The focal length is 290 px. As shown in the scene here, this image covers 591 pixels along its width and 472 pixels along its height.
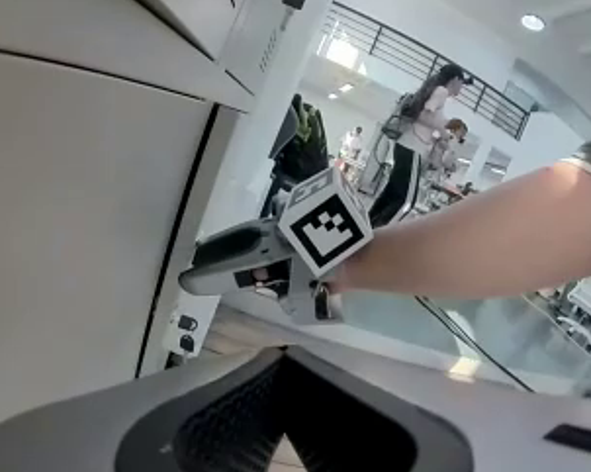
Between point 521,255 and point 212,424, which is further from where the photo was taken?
point 521,255

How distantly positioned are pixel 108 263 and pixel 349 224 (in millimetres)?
194

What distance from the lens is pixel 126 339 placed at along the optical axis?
275 mm

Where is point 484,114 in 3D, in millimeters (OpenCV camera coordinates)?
(4207, -2595, 5670)

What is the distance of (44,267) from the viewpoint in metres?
0.098

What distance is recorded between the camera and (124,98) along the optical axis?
0.363ft

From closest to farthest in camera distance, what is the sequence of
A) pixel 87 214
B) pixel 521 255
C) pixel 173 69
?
pixel 87 214 < pixel 173 69 < pixel 521 255

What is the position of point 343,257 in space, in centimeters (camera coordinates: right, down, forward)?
(4.4, 2.0, 27.3)

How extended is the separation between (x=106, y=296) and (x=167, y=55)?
16.0cm

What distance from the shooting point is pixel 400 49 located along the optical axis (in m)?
5.314

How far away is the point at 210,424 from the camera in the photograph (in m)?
0.074

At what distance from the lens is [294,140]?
1.260 metres

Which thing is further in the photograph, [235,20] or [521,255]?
[521,255]

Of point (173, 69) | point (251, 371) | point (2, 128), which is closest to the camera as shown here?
point (2, 128)

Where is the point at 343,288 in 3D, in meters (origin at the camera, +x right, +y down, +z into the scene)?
(0.053, 0.058, 0.325)

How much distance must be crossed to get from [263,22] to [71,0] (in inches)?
11.79

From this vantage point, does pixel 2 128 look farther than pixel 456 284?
No

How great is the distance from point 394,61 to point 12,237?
22.351 feet

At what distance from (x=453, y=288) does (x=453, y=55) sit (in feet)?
22.788

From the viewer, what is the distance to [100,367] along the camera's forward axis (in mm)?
217

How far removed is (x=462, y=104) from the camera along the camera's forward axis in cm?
564.3

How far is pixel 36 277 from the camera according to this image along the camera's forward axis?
9.5 cm

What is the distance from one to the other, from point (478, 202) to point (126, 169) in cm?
29.5
